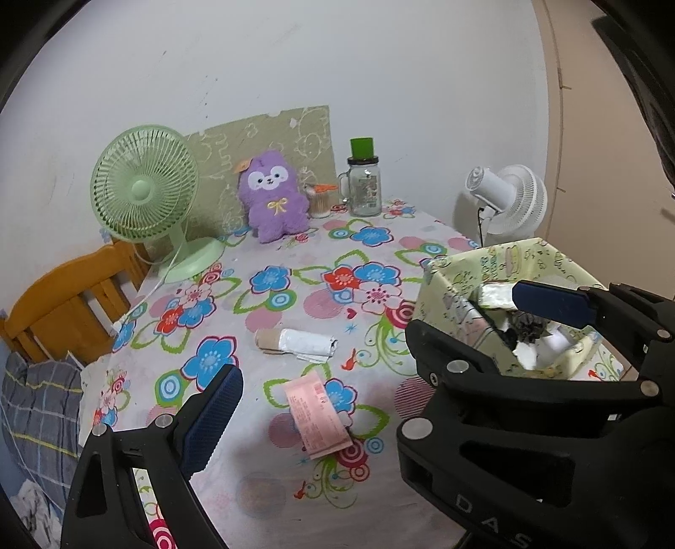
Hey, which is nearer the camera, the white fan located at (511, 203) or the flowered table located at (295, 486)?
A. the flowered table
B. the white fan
A
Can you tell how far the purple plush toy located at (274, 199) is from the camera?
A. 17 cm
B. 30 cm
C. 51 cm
C
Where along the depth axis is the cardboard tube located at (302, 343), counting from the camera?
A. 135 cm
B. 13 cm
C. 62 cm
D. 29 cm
D
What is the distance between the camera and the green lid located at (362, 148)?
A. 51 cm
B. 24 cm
A
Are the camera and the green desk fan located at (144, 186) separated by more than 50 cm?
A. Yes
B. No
B
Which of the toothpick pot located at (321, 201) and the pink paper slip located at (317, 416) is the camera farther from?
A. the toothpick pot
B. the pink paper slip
A
